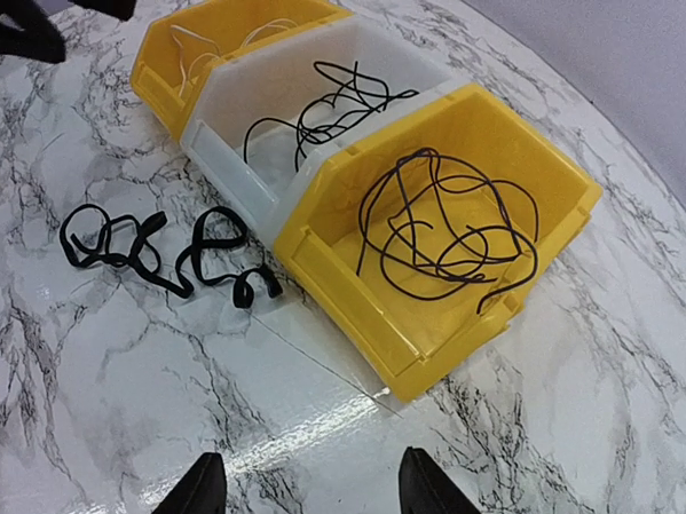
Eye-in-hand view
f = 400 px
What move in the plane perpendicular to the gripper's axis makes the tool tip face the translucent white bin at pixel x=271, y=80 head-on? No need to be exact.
Left: 3 cm / up: 10 cm
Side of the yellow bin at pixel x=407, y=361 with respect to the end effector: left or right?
Right
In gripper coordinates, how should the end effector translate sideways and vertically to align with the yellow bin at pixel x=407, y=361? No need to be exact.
Right: 5 cm / down: 4 cm
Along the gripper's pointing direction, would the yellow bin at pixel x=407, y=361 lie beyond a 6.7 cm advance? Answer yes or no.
Yes
